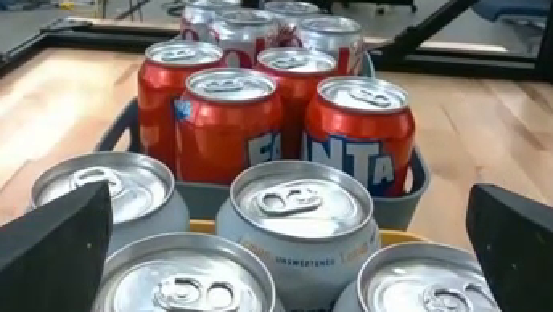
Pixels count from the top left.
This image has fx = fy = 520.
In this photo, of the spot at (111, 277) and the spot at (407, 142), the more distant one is the spot at (407, 142).
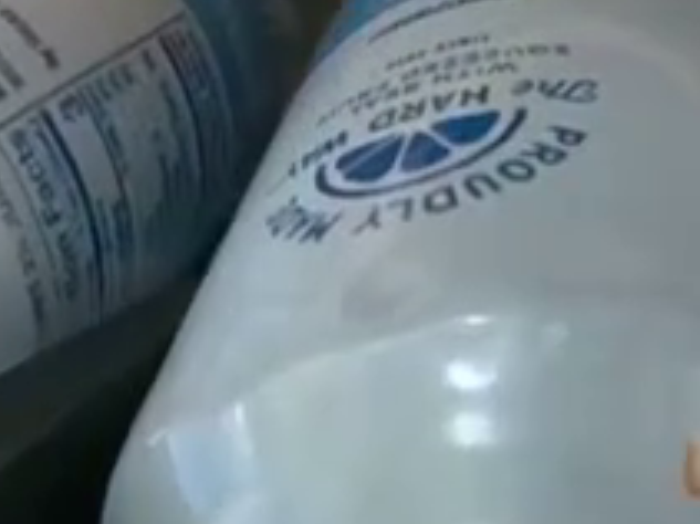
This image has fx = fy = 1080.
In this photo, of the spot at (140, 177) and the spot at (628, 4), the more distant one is the spot at (140, 177).
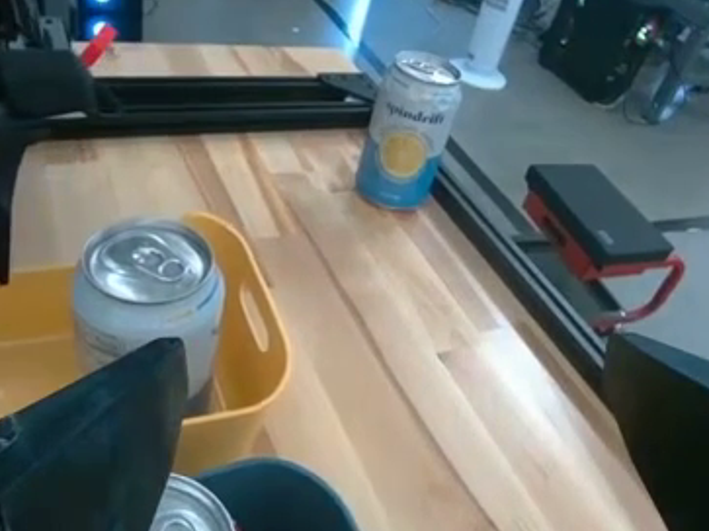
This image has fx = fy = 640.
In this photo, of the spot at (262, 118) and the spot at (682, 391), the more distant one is the spot at (262, 118).
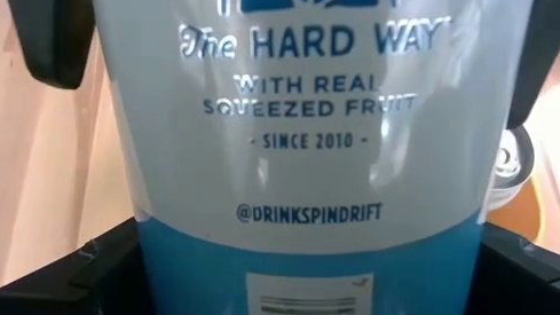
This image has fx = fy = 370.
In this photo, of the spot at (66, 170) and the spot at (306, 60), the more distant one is the spot at (66, 170).
